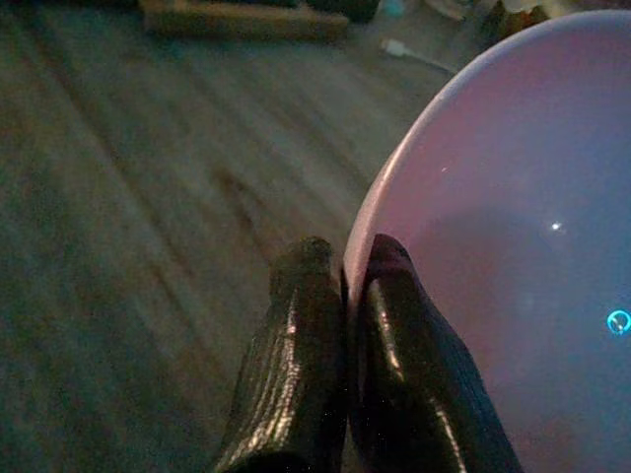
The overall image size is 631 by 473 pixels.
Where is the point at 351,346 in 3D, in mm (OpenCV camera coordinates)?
(6, 20, 68)

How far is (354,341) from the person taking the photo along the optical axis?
0.225 feet

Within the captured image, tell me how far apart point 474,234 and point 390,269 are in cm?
6.0

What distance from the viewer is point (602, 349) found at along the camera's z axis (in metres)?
0.130

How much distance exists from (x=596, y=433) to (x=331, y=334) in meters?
0.118

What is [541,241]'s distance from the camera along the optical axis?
0.427 feet

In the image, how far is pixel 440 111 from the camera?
7.8cm

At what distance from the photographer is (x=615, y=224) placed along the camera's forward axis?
0.416 feet

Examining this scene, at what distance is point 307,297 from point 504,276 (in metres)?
0.089

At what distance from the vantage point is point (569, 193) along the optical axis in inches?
4.96

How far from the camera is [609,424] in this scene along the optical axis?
0.412 feet

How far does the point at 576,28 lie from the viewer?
8.2cm

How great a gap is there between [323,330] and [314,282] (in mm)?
10

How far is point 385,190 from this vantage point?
0.077 metres

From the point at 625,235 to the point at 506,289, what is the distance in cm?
4.1

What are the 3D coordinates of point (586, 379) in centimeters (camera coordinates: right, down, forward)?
(8.9, 4.9, 12.9)

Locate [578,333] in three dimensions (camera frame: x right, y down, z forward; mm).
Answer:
(88, 35, 132)

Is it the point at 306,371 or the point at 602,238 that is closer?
the point at 306,371

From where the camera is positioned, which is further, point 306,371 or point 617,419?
point 617,419

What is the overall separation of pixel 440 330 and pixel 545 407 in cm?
9.2

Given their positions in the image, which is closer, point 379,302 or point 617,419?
point 379,302
